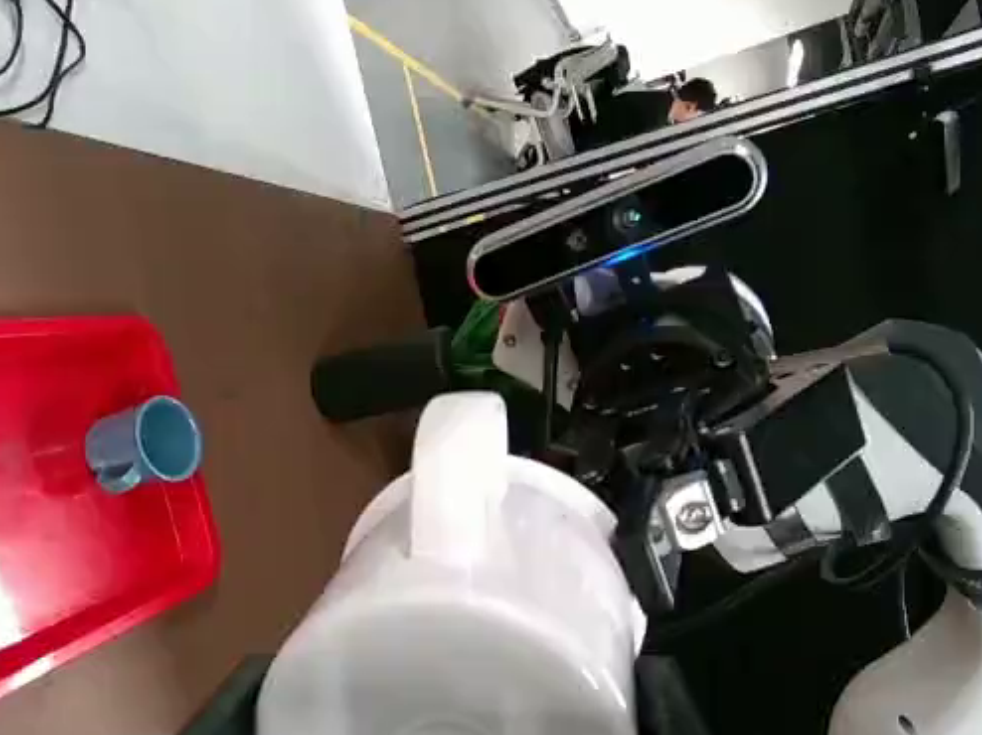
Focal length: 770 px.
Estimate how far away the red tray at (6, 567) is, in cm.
59.6
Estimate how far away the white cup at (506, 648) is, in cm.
12.9
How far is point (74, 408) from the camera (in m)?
0.664
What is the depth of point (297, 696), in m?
0.123
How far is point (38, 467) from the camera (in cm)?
62.1
